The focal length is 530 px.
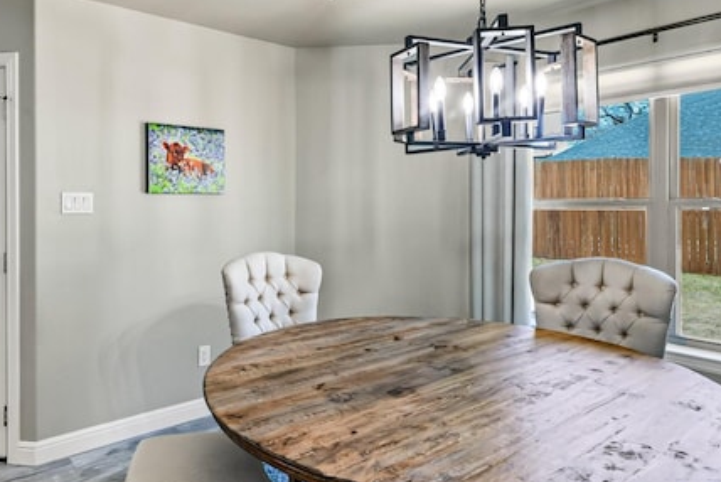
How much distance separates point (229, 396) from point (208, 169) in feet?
6.91

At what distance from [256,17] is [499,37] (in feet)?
6.13

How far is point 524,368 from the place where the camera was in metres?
1.81

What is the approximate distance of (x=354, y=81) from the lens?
3.70m

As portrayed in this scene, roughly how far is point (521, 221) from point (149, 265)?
2.24 meters

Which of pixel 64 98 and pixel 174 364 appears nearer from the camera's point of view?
pixel 64 98

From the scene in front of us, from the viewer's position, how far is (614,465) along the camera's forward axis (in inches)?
45.6

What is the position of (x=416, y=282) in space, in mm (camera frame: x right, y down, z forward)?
(367, 277, 3701)

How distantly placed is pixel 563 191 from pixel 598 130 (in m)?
0.40

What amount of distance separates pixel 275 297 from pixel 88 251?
1085 millimetres

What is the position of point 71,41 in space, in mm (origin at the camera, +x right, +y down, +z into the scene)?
(-1546, -1068, 2623)

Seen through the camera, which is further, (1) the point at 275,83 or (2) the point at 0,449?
(1) the point at 275,83

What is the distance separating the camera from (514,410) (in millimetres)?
1433

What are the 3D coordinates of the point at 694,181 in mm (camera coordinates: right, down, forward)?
(1679, -311, 2906)

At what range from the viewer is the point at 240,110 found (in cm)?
343

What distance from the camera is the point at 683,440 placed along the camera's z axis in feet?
4.23

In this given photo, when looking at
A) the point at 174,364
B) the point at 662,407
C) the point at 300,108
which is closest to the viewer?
the point at 662,407

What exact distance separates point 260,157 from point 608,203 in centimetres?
216

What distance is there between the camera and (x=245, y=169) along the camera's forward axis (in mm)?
3491

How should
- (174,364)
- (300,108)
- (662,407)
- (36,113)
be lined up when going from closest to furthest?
(662,407) < (36,113) < (174,364) < (300,108)

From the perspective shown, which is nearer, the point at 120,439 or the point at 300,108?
the point at 120,439

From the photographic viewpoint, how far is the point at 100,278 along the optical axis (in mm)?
2801

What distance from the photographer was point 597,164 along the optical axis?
325cm
